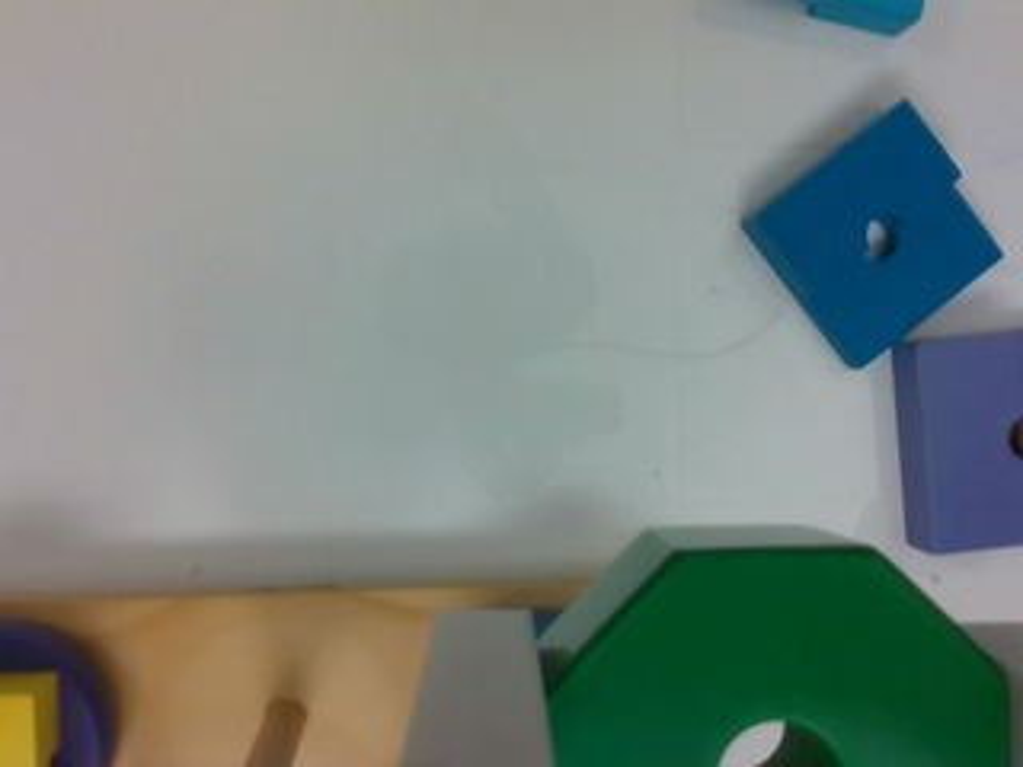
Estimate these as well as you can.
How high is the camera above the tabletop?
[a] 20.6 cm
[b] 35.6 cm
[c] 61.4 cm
b
